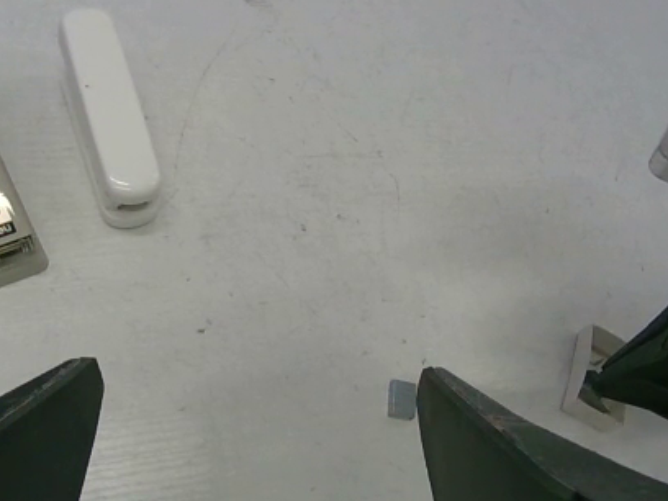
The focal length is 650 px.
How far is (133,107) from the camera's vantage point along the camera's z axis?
12.24 inches

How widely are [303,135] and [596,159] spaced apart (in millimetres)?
212

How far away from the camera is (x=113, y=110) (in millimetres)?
307

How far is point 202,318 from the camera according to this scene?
0.32 meters

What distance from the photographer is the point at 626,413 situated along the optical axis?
0.37 metres

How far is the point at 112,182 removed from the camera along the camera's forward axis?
29.6 centimetres

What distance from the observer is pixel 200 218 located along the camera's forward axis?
34.3 cm

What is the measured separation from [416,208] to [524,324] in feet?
0.30

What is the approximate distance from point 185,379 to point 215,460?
41 millimetres

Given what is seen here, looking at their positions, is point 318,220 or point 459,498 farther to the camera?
point 318,220

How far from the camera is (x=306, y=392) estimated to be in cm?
31.5

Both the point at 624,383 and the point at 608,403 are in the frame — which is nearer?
the point at 624,383

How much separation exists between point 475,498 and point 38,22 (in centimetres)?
37.2

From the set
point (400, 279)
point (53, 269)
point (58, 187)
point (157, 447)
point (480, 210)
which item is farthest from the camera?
point (480, 210)

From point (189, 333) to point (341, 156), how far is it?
0.486 ft

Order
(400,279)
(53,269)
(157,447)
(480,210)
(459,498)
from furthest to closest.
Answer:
1. (480,210)
2. (400,279)
3. (53,269)
4. (157,447)
5. (459,498)

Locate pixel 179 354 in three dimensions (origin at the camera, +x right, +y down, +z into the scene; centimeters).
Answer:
(-7.5, 5.0, 30.3)

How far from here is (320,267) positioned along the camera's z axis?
35.2cm

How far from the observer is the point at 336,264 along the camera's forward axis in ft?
1.17

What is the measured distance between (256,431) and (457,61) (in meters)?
0.30

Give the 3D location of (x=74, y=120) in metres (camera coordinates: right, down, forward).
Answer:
(-0.141, -0.071, 0.346)

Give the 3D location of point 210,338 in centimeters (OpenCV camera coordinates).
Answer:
(-6.1, 4.3, 31.2)

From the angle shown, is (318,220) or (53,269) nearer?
(53,269)
